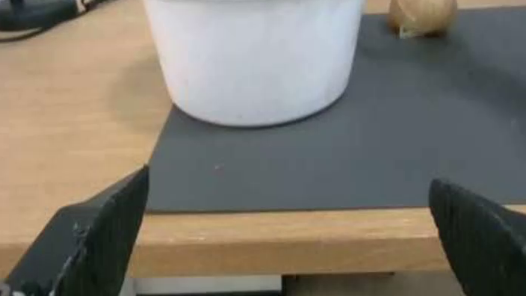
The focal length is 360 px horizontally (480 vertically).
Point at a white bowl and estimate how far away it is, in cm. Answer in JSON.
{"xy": [252, 31], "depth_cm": 27.6}
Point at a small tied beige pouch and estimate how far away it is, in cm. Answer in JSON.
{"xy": [424, 1], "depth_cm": 44.8}
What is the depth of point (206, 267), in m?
0.263
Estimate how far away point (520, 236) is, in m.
0.088
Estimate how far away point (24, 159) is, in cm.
32.9
